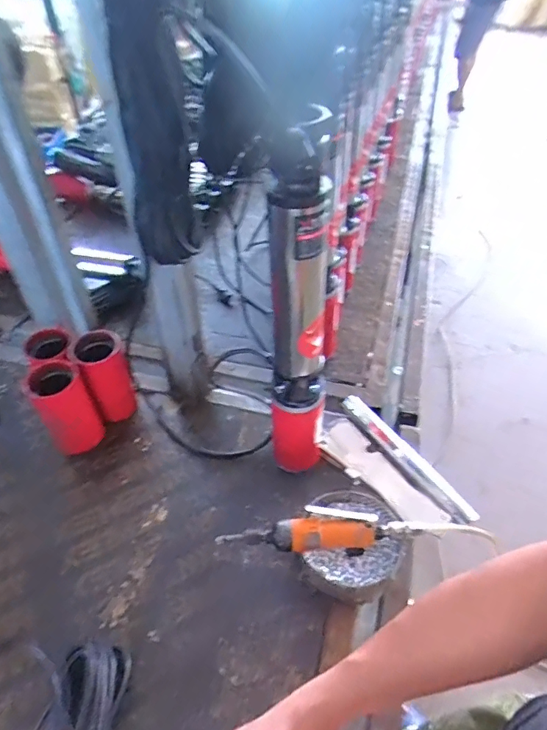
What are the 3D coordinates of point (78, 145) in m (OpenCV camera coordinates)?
(-0.617, -0.694, 1.495)

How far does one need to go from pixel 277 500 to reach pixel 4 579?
40.2cm

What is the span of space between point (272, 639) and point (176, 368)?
436mm

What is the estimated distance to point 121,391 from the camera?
833mm

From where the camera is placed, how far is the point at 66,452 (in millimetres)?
803

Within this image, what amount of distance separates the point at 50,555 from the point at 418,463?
0.574 meters

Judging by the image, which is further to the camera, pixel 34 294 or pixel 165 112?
pixel 34 294

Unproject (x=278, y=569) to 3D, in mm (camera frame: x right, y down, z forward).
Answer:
(7, 281, 652)

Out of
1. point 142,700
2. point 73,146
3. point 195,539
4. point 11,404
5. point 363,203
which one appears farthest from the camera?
point 73,146

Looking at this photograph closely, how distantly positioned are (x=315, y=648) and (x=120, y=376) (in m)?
0.514

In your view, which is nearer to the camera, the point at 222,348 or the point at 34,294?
the point at 34,294

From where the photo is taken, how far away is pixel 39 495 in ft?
2.536

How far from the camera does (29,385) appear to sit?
2.344ft

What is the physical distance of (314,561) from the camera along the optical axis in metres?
0.650

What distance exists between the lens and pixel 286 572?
64.9 cm

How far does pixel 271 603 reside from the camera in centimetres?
63.1

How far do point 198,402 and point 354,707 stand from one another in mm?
520

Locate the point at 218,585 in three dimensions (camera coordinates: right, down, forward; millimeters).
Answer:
(-75, 302, 648)

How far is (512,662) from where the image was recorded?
39.1 cm

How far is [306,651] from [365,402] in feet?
1.361

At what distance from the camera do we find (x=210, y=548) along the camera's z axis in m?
0.687

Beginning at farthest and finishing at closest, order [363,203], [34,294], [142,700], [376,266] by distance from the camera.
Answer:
[376,266], [363,203], [34,294], [142,700]

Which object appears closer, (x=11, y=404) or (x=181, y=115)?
(x=181, y=115)
